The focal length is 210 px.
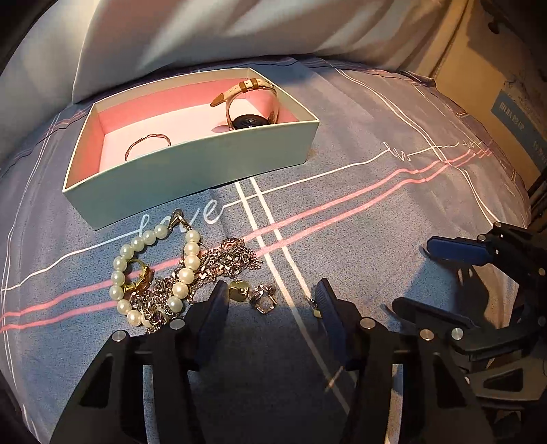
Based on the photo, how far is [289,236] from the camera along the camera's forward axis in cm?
14.9

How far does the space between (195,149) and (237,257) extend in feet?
0.250

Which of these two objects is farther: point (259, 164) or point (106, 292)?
point (259, 164)

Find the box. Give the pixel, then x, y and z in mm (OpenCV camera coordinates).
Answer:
(191,163), at (-55, -45, 130)

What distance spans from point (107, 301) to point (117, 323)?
0.059 ft

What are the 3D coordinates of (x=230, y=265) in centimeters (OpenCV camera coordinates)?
(-2.7, 2.3, 13.1)

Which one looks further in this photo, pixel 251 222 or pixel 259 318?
pixel 251 222

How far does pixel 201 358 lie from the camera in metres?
0.067

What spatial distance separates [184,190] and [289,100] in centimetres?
12.7

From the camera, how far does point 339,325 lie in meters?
0.079

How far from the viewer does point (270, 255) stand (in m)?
0.141

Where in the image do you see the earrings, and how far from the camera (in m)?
[253,295], 0.125 m

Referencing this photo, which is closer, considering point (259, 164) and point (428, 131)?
point (259, 164)

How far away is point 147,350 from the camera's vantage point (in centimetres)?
6.3

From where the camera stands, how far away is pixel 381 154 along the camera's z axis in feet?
0.661

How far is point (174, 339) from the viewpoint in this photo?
0.065m

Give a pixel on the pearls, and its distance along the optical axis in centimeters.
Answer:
[119, 263], 10.4 centimeters

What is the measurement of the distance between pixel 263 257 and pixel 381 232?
97mm

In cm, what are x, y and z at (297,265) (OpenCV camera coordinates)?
(1.6, 2.4, 13.9)

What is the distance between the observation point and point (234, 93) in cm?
16.1
